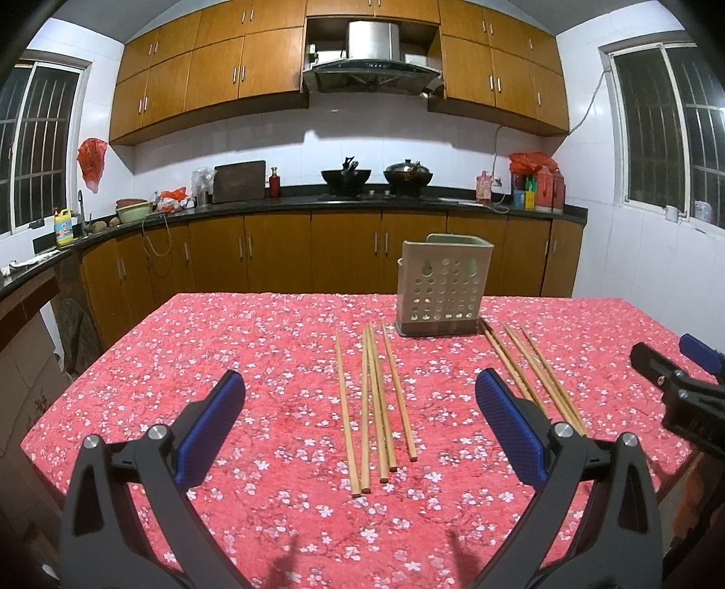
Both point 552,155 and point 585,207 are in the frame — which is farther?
point 552,155

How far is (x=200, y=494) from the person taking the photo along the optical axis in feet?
0.504

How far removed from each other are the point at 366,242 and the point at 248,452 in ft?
4.472

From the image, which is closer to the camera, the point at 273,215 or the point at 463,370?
the point at 463,370

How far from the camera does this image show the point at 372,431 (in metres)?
0.241

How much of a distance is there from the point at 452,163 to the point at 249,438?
7.079 ft

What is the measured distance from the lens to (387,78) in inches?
54.08

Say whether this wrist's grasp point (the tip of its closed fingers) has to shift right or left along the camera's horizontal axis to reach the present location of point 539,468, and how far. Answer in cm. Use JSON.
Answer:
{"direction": "right", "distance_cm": 5.1}

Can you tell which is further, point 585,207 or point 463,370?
point 585,207

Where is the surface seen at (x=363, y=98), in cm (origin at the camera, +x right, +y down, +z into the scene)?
(1.6, -144.0, 166.1)

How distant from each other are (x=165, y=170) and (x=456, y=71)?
2.312 m

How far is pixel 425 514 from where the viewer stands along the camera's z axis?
0.157 meters

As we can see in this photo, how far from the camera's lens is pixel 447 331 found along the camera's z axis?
0.412 m

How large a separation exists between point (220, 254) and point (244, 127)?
1.039 meters

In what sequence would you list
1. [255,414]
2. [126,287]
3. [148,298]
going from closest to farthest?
[255,414], [126,287], [148,298]

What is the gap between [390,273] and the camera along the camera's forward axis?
1571mm

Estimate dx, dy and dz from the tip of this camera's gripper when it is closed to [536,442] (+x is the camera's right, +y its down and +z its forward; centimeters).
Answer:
(5.3, 0.9, -6.8)

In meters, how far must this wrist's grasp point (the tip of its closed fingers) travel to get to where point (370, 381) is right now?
0.188

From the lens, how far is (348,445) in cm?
22.3

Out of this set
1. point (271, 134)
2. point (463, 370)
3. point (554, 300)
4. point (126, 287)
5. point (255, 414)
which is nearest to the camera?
point (255, 414)

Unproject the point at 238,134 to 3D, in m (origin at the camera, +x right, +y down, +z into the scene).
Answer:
(-0.924, -1.208, 1.684)

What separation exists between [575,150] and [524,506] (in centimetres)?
238.0

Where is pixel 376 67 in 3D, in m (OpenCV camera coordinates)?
(0.090, -1.343, 1.234)

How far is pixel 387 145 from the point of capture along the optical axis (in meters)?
1.804

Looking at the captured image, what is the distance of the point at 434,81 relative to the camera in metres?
1.367

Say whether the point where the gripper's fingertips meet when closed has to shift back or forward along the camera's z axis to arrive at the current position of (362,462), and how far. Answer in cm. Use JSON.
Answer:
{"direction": "forward", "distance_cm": 7.5}

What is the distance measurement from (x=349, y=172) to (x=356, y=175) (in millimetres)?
50
